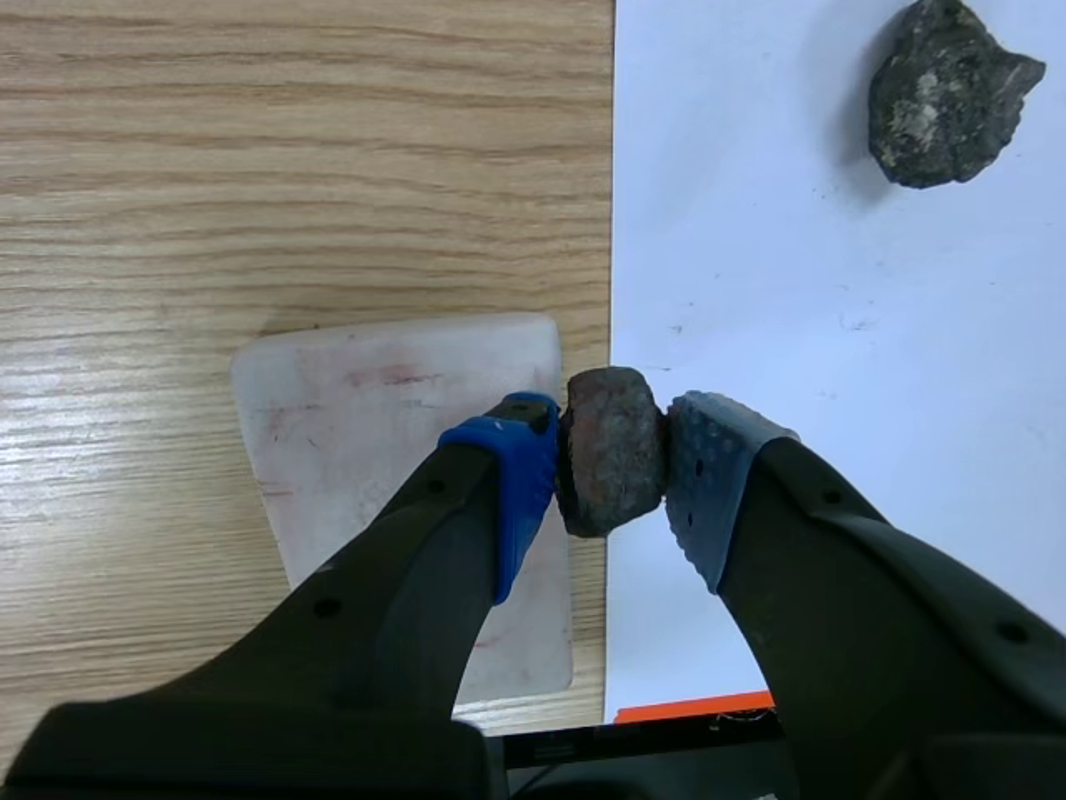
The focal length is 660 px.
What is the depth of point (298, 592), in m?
0.080
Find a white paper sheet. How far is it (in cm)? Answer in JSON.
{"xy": [886, 317], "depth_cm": 14.2}
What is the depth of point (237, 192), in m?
0.117
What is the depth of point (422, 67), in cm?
11.1
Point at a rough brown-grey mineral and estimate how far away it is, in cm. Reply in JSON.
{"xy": [950, 90], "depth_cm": 10.7}
